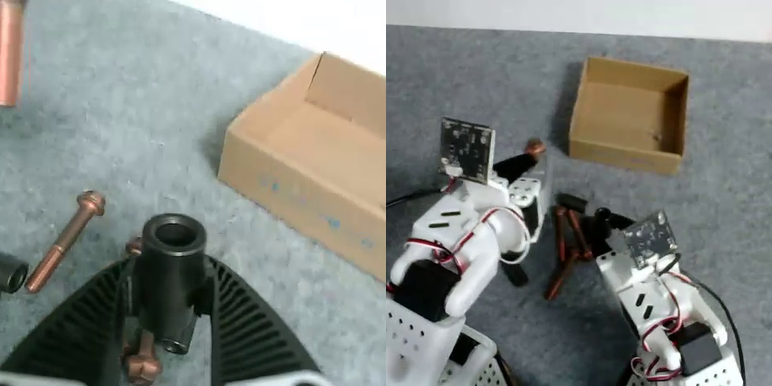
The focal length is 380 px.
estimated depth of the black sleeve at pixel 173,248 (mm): 104
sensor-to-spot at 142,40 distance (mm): 423
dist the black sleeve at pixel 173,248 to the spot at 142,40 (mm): 371
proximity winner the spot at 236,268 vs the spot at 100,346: spot at 100,346
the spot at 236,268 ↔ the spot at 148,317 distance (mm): 136
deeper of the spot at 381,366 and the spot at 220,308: spot at 381,366
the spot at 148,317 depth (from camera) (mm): 120
